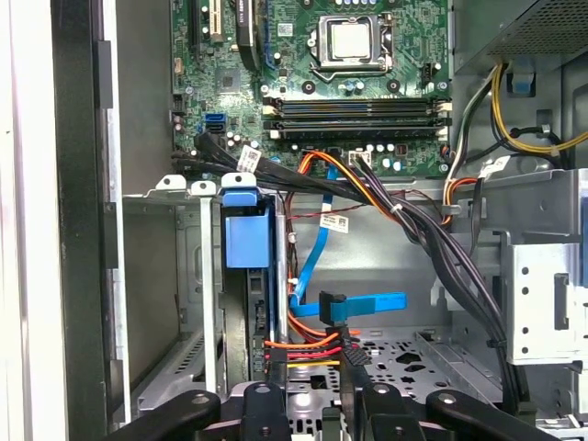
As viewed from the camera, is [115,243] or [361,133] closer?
[115,243]

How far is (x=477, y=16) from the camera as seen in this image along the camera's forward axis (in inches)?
11.48

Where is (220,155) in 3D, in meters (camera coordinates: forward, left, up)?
(0.265, 0.052, 0.051)

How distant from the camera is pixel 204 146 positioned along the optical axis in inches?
10.83

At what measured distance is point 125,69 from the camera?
219 mm

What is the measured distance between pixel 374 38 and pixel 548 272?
9.47 inches

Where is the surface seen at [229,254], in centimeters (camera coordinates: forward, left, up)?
(18.5, 3.2, -1.5)

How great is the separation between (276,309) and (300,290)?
0.082 meters

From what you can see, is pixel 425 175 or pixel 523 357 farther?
pixel 425 175

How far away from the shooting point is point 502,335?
21.2cm

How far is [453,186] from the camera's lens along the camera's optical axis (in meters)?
0.308

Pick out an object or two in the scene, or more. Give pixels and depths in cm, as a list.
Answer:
- disk (246, 242): 18.7 cm

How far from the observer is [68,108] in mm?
167

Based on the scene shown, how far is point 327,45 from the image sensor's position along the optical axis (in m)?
0.320

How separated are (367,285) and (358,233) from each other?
5.0 centimetres

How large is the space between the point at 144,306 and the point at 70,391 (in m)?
0.081

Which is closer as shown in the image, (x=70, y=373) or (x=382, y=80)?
(x=70, y=373)

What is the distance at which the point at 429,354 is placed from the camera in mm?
302
